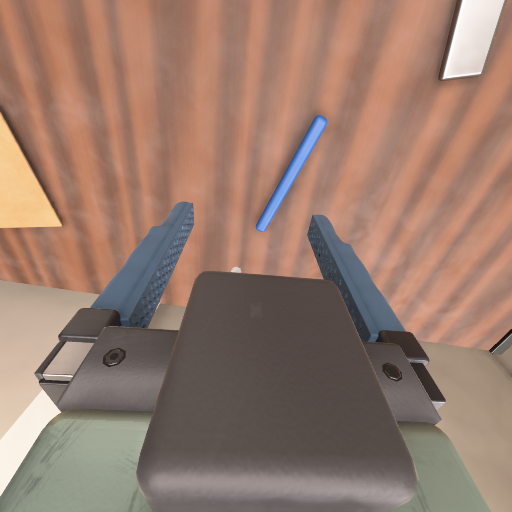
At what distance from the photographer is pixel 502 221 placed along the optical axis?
276 millimetres

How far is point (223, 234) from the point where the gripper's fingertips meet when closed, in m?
0.157

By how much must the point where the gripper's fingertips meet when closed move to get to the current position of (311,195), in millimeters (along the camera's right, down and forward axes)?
(68, -45, 113)

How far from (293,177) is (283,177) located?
11 millimetres

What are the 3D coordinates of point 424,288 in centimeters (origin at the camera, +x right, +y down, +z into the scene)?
(23.8, 4.6, 33.6)

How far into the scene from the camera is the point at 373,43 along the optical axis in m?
0.204

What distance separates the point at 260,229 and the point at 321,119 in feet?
0.433

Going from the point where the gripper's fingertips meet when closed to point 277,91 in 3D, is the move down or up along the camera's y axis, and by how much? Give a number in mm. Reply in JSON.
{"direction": "up", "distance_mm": 133}

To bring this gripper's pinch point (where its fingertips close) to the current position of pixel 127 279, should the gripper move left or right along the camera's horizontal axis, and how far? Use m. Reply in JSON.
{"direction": "left", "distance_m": 0.047}

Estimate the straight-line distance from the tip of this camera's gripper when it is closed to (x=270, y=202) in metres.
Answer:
0.118

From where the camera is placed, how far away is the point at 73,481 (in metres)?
0.037

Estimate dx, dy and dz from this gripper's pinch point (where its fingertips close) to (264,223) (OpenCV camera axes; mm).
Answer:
(13, -14, 124)

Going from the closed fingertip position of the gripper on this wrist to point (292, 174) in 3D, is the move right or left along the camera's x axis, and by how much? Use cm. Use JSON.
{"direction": "right", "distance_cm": 4.2}

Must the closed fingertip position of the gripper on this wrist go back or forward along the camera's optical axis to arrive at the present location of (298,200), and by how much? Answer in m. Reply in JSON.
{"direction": "forward", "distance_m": 0.117}

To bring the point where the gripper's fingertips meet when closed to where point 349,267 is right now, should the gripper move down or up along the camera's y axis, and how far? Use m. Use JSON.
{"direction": "down", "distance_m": 0.031}

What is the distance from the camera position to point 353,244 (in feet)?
1.013

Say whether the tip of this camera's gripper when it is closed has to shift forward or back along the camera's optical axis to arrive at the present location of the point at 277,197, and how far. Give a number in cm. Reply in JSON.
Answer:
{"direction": "forward", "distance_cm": 10.5}

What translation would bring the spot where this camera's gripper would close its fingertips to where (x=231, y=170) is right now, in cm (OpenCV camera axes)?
(-2.6, -7.2, 10.6)

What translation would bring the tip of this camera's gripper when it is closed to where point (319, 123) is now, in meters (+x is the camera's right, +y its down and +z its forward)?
(0.064, -0.102, 0.063)
